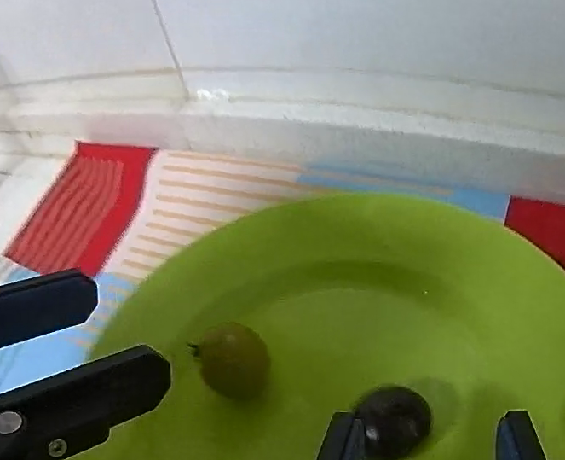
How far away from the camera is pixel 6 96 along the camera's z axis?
40.0cm

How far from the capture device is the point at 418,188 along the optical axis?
9.33 inches

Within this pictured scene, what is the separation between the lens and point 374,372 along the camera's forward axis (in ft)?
0.624

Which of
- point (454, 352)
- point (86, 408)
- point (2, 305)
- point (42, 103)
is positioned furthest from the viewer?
point (42, 103)

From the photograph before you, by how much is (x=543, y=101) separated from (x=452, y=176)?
55 millimetres

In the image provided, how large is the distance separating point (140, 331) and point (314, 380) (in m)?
0.082

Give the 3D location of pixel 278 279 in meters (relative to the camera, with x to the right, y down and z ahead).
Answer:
(-0.002, 0.021, 0.228)

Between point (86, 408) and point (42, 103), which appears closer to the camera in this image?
point (86, 408)

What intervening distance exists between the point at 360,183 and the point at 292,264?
5.2 centimetres

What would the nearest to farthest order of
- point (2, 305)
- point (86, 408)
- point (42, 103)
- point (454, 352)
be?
1. point (86, 408)
2. point (2, 305)
3. point (454, 352)
4. point (42, 103)

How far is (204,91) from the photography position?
29.1 centimetres

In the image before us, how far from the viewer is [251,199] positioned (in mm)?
268

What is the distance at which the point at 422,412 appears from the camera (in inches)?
6.48

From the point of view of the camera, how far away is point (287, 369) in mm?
203

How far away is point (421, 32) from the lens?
0.668 feet

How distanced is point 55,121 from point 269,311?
249 millimetres

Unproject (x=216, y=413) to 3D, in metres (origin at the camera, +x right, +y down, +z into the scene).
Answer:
(-0.028, 0.071, 0.199)

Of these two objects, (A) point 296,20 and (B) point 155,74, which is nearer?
(A) point 296,20

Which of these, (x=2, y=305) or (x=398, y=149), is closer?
(x=2, y=305)

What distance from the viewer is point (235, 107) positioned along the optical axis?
0.909ft

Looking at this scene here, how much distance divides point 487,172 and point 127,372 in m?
0.170

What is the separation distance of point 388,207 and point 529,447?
5.92 inches

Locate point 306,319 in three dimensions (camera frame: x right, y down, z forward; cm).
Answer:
(0.9, 3.7, 21.5)
